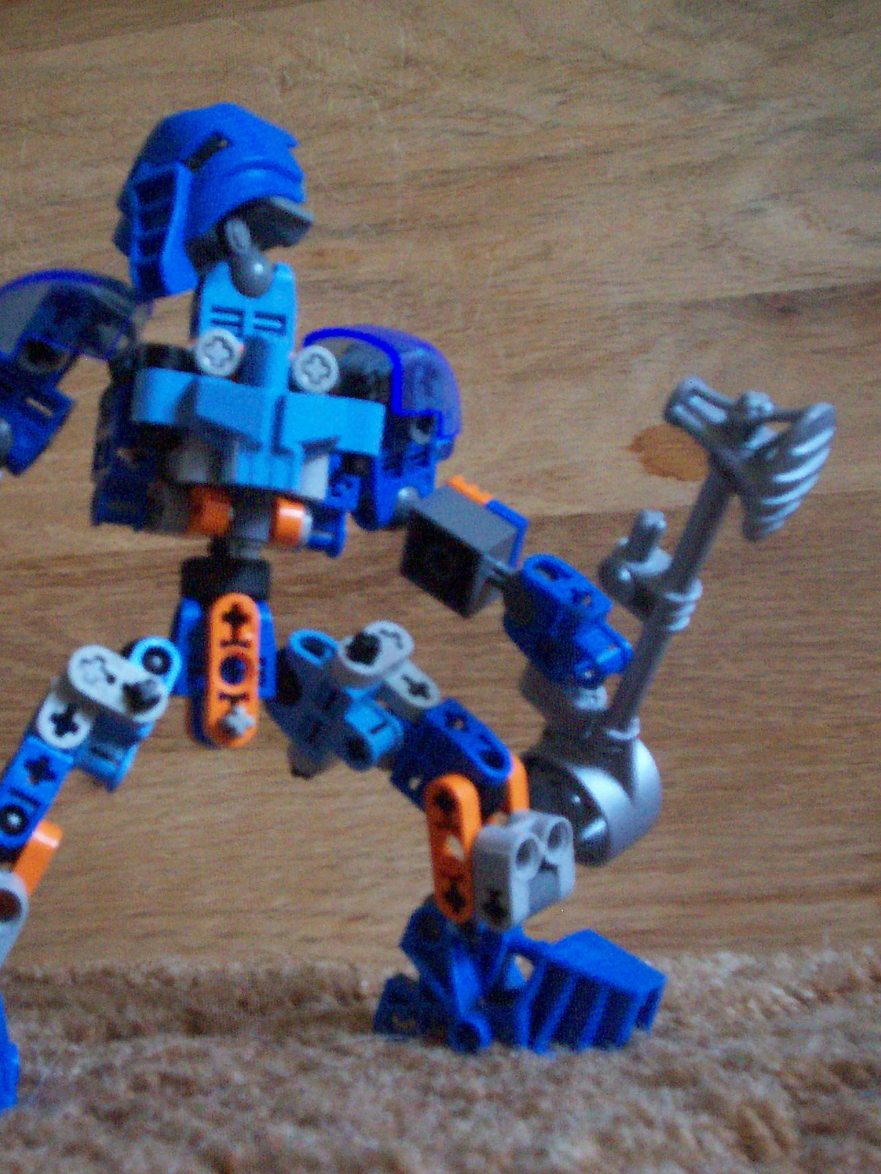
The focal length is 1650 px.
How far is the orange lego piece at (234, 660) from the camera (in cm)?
25.2
